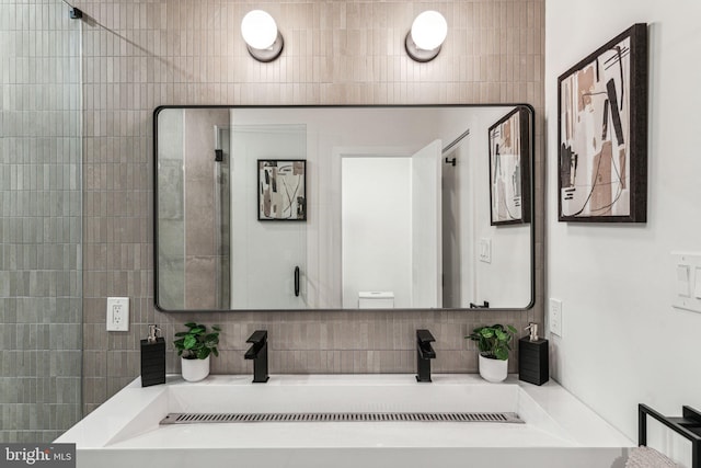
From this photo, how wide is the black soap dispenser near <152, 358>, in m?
0.071 m
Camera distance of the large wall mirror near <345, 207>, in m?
1.848 m
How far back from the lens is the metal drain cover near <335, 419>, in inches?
66.7 in
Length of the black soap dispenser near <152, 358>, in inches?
7.2 in
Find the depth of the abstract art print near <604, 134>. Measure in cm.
147.4 cm
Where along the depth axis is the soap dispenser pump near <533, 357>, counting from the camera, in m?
1.776 m
